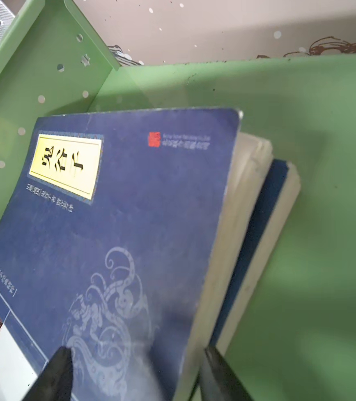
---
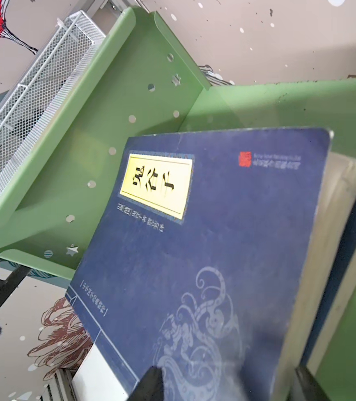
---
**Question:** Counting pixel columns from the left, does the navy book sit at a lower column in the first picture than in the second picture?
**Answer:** yes

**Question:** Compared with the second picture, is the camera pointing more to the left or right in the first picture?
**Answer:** right

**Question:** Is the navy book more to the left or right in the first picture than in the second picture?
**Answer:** left

